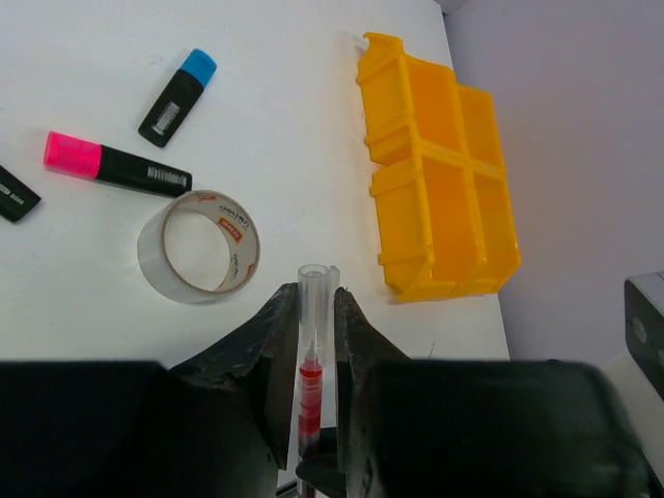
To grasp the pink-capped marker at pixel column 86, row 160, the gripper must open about 0.025 meters.
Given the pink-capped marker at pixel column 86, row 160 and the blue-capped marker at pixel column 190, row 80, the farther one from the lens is the blue-capped marker.
